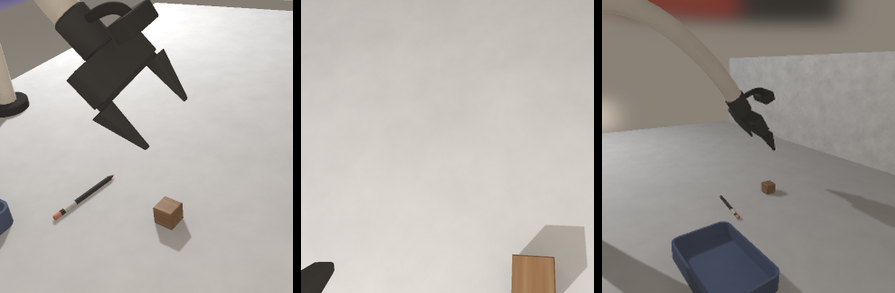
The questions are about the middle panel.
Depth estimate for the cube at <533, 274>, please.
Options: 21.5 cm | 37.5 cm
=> 21.5 cm
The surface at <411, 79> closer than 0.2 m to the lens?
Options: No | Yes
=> No
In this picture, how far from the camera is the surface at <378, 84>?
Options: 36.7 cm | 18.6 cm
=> 36.7 cm
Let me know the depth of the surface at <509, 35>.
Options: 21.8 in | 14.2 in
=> 14.2 in
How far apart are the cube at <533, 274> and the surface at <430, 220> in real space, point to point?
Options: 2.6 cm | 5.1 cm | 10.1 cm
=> 10.1 cm
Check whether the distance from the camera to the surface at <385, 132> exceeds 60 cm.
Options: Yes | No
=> No
